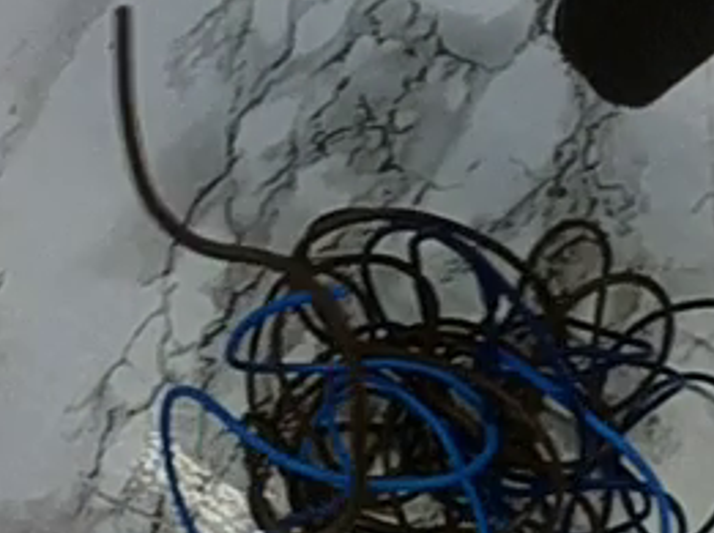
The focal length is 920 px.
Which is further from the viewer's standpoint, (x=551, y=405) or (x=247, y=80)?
(x=247, y=80)

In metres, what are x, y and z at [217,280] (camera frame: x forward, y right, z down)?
(0.225, -0.034, 0.003)

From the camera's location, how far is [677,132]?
9.30 inches

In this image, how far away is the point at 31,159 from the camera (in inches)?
9.72

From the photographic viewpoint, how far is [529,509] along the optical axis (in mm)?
188

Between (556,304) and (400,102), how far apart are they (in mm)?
71

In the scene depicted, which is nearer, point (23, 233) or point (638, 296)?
point (638, 296)

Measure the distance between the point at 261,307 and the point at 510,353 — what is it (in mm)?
60

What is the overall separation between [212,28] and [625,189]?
0.417ft

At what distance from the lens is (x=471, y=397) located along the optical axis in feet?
0.62

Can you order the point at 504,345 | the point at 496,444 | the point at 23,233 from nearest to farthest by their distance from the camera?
the point at 496,444
the point at 504,345
the point at 23,233

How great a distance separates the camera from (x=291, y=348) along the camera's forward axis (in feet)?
0.70

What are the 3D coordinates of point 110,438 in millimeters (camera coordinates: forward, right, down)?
(208, -58, 39)

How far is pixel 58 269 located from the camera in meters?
0.23

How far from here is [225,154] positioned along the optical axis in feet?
0.80

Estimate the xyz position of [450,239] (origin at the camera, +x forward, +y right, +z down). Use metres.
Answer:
(0.221, 0.022, -0.007)

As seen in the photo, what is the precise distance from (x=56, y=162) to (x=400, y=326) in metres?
0.11

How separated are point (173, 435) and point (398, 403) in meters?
0.05

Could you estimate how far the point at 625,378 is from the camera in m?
0.20

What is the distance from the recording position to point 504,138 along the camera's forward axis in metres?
0.24

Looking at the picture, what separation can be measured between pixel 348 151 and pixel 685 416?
0.11 metres

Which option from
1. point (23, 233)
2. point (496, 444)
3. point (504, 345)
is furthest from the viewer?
point (23, 233)

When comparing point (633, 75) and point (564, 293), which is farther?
point (564, 293)
